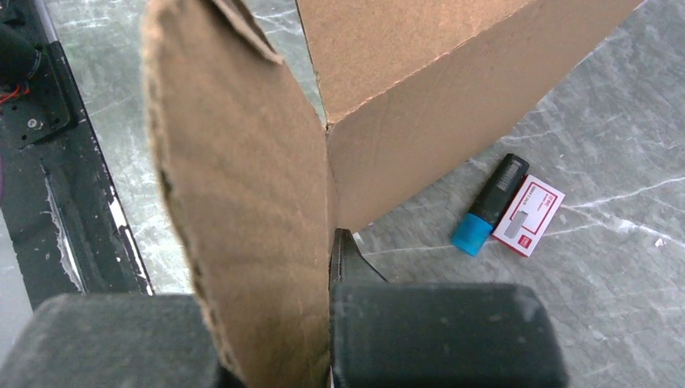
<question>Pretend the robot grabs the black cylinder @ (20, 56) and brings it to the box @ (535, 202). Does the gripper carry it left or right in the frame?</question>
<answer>right</answer>
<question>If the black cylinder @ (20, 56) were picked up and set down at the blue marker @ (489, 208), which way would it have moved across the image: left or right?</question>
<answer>right</answer>
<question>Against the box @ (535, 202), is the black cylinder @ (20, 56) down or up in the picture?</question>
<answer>up</answer>
